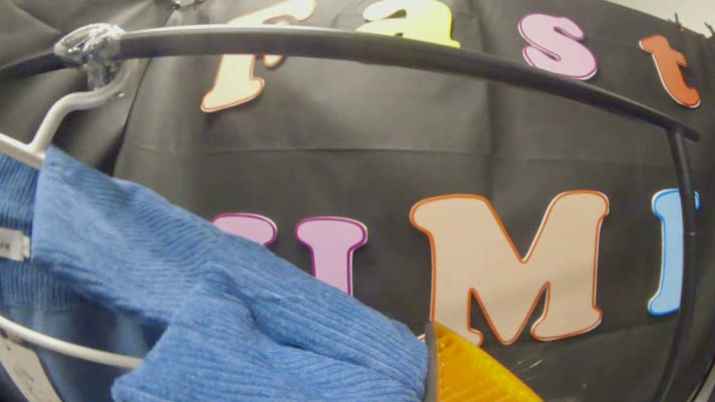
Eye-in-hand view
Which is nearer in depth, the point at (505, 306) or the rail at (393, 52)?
rail at (393, 52)

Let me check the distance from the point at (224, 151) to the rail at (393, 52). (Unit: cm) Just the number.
51.9

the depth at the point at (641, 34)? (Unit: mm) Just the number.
517

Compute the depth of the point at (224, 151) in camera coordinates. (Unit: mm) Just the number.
584

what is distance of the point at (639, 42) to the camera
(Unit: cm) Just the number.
51.3

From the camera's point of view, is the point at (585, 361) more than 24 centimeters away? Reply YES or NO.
YES

